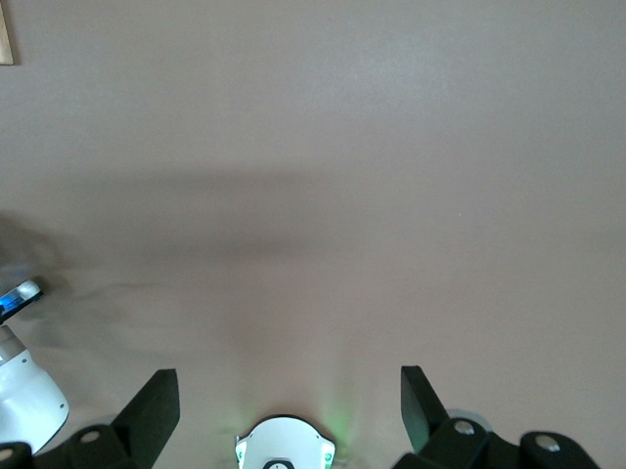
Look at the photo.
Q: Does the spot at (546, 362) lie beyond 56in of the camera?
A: No
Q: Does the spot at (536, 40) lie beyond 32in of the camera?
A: No
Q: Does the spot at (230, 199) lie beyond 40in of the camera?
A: No
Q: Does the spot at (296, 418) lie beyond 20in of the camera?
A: Yes
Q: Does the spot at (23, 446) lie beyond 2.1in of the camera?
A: Yes
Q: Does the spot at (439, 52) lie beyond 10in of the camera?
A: Yes
